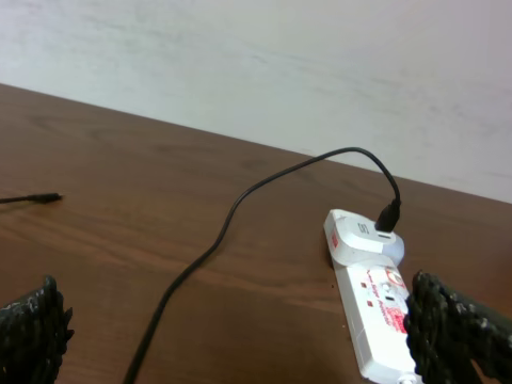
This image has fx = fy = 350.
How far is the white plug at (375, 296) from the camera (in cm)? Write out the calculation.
True span ~ 6.1 cm
Endpoints: (343, 304), (406, 289)
Apparent span = sqrt((406 - 343)**2 + (304 - 289)**2) = 65 px
Distance from the camera = focal length * true span / apparent span = 350 * 6.1 / 65 = 32.8 cm
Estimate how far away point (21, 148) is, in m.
0.46
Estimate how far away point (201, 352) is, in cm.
26.1
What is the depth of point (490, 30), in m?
0.51
